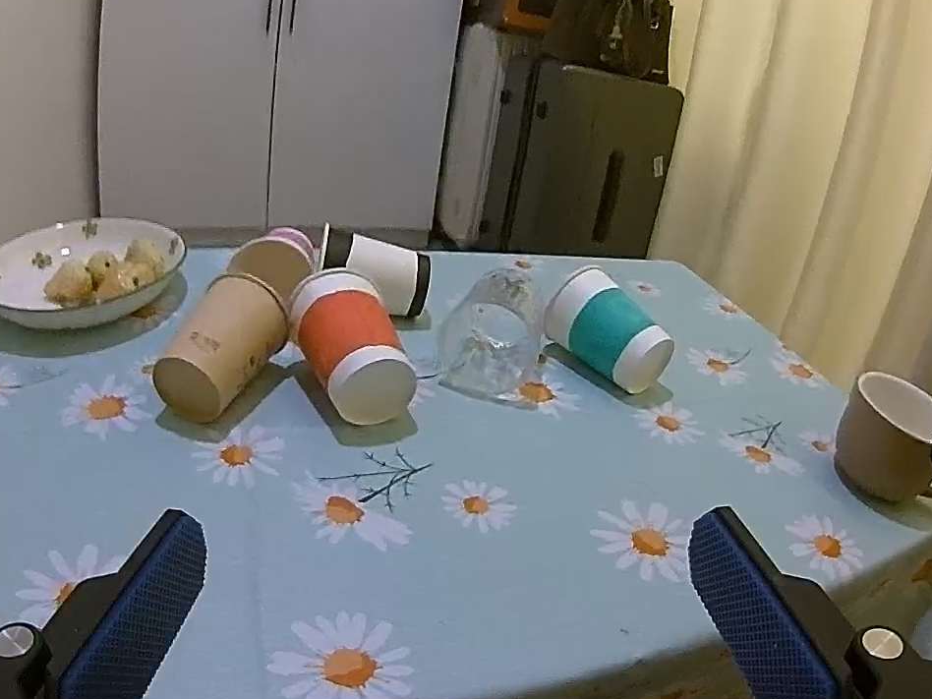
The teal-sleeved cup located at 593,317 doesn't move. Which way, right or left, does the tan mug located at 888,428 need to travel in the image to reach it?
Left
Is the teal-sleeved cup located at 593,317 too wide for gripper fingers that max out at 10 centimeters?
No
If the brown paper cup located at 238,325 were picked up and set down at the tan mug, which way would it have moved across the image: left or right?
Right
What displacement of the orange-sleeved cup located at 347,339, in camera-frame left/right, up/down and forward/back, would make it coincide with the teal-sleeved cup located at 593,317?
17.4 centimeters right, 1.9 centimeters up, 9.5 centimeters forward
Would the orange-sleeved cup located at 347,339 be narrow enough for fingers opened to 2 centimeters?
No
